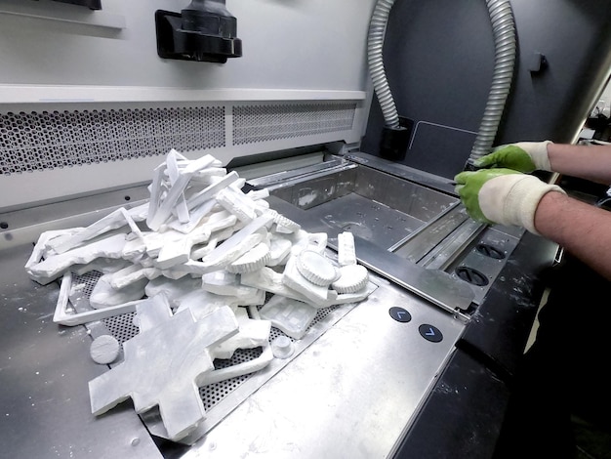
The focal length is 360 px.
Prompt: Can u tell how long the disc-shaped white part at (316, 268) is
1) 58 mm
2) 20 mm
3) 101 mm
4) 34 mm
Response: 1)

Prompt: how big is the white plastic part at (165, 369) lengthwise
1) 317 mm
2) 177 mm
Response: 2)

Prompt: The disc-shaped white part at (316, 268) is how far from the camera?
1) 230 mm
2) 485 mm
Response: 2)

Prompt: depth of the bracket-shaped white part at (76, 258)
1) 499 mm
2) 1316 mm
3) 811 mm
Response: 1)

